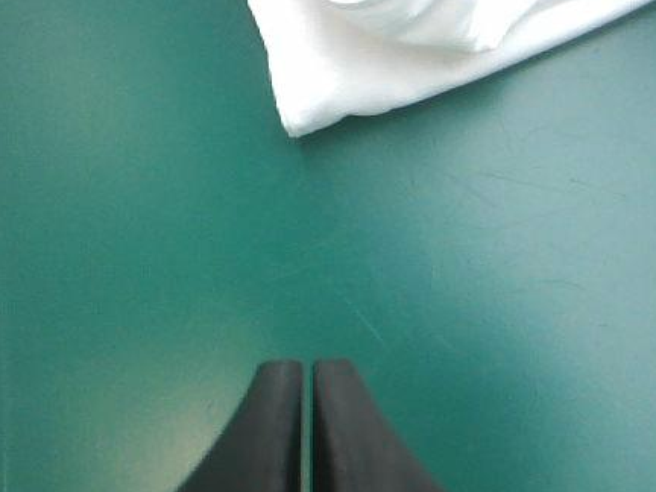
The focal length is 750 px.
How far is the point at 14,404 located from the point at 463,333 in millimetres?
214

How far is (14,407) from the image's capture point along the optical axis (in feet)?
1.179

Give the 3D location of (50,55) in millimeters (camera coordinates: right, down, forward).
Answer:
(-140, -96, 372)

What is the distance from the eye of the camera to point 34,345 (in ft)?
1.181

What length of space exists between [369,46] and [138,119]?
11.8 cm

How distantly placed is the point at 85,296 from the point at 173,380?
0.060m

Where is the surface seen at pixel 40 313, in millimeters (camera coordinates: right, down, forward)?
(-139, 33, 361)

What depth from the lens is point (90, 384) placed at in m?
0.352

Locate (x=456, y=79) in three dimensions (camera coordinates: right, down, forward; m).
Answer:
(0.055, -0.071, 0.319)

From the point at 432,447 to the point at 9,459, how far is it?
198 mm

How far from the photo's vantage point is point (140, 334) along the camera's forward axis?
349mm

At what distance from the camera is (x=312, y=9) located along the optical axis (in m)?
0.328

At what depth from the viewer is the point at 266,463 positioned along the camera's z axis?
0.086 metres

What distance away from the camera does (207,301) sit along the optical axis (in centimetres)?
34.3

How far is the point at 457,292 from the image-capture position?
1.047ft

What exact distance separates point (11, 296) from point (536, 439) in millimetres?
250

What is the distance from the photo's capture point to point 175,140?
353mm

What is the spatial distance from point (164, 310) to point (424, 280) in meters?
0.120
